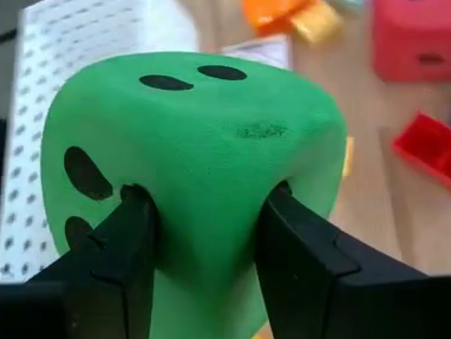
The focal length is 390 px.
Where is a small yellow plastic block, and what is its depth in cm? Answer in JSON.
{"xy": [318, 23], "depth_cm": 35.0}
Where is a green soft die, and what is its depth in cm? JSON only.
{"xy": [204, 126], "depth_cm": 7.9}
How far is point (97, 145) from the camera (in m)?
0.096
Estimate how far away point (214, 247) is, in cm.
8.5
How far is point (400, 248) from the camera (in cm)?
28.8
